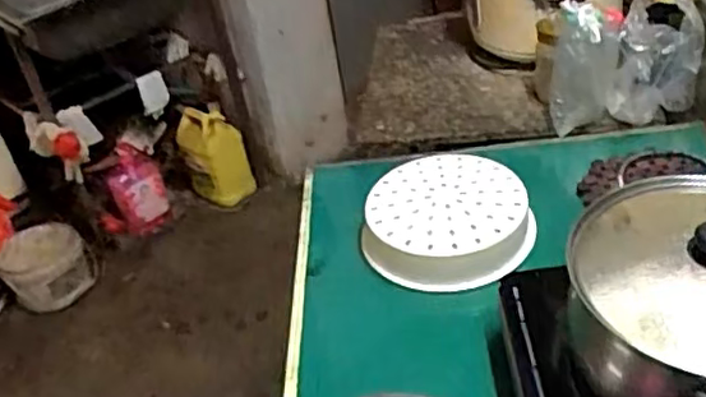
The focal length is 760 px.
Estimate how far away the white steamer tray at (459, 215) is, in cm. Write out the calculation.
Endpoints: (361, 226), (537, 224)
Physical size ≈ 21.2 cm
Size in the image = sqrt((537 - 361)^2 + (226 - 224)^2) = 176 px
Distance = focal length * physical size / size in the image = 760 * 21.2 / 176 = 91.5 cm
